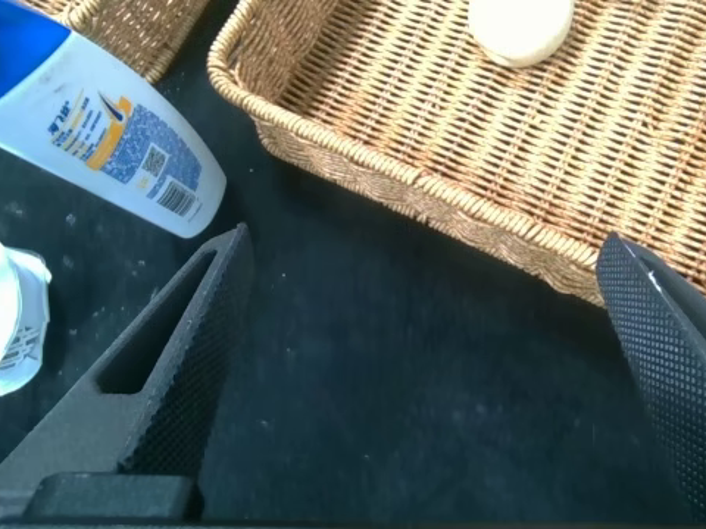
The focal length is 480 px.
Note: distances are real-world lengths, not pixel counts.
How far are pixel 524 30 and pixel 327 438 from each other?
25.0 cm

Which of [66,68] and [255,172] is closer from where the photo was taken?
[66,68]

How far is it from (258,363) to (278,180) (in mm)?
114

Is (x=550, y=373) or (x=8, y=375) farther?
(x=8, y=375)

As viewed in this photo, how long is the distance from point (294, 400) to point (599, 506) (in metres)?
0.166

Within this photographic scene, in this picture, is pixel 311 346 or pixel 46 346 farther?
pixel 46 346

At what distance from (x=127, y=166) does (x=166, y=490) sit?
204 mm

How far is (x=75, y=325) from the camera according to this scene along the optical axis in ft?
1.034

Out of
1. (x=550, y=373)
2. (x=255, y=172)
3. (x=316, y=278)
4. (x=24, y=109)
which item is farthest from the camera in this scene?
(x=255, y=172)

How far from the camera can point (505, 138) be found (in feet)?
0.898

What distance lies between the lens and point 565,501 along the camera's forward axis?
0.741 ft

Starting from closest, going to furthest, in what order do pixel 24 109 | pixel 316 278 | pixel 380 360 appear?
pixel 24 109
pixel 380 360
pixel 316 278

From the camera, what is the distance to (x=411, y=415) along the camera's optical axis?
0.254 metres

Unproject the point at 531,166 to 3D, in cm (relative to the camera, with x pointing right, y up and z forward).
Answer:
(10.2, 5.6, 26.7)

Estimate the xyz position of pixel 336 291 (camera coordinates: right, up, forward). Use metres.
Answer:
(-0.009, -0.016, 0.281)

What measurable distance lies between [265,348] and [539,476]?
16.3 centimetres

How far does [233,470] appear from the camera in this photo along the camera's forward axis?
270 mm

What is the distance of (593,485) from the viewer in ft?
0.736

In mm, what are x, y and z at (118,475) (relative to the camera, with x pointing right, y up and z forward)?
(-31, -28, 66)

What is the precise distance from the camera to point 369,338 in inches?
10.61

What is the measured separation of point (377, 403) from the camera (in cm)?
26.0

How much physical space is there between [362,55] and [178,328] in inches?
10.37

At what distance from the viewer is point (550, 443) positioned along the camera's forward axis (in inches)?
9.21
